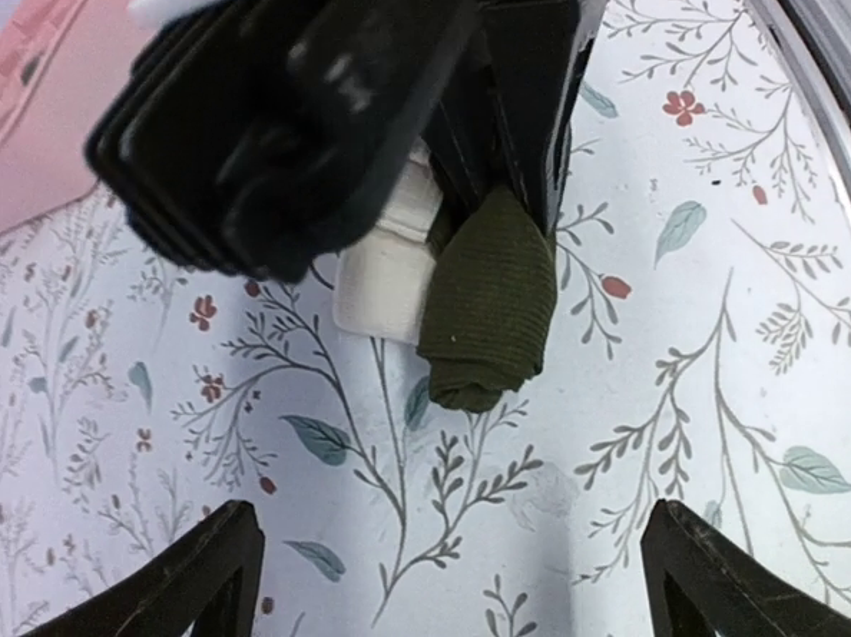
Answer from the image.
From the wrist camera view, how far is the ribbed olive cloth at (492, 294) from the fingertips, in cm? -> 6.4 centimeters
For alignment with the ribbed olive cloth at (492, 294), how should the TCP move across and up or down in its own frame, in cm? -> right by 1.0 centimeters, then up by 2.8 centimeters
